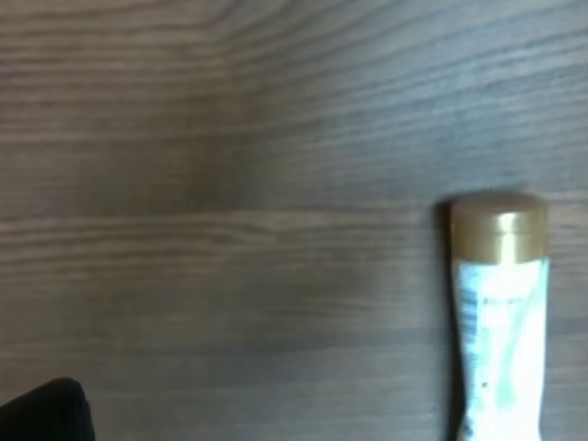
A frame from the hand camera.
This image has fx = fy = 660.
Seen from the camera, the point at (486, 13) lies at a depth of 33.2 cm.
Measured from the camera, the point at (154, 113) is 36.1 cm away.
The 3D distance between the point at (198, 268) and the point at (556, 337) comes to 20.3 cm.
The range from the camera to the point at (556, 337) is 35.5 cm.
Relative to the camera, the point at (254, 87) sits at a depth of 35.3 cm.
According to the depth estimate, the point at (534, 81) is 33.5 cm from the camera.
